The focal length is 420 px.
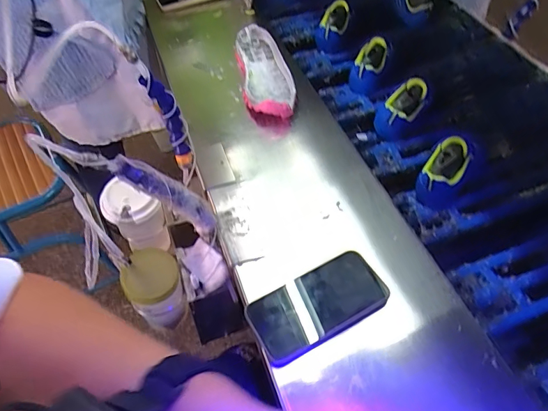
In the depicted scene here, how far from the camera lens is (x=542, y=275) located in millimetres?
580

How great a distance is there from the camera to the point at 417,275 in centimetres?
54.6

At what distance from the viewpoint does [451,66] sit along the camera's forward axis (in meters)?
0.92

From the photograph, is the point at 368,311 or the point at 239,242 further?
the point at 239,242

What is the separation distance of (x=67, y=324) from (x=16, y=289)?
0.04 m

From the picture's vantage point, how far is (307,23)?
1.04 m

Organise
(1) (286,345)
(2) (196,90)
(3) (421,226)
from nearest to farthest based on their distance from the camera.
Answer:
(1) (286,345) < (3) (421,226) < (2) (196,90)

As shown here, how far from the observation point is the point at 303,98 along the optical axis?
2.453ft

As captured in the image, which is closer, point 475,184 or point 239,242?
point 239,242

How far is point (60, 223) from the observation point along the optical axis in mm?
1627

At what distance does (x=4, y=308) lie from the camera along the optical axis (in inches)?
11.47

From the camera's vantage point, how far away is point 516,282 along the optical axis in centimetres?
57.1

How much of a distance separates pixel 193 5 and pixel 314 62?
15.07 inches

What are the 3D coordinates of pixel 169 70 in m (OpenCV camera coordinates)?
(-0.269, -0.350, 1.090)

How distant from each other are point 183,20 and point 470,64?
71.3 centimetres

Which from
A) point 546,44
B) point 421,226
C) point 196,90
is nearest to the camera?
point 421,226

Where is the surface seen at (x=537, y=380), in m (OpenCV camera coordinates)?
(0.304, 0.201, 0.487)

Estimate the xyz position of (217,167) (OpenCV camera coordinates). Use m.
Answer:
(-0.088, -0.059, 0.651)

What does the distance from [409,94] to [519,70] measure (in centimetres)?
32.0

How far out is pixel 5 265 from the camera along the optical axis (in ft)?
1.00

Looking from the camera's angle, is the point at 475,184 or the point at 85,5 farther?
the point at 85,5

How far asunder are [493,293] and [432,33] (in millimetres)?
655

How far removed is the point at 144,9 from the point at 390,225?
81.4 centimetres
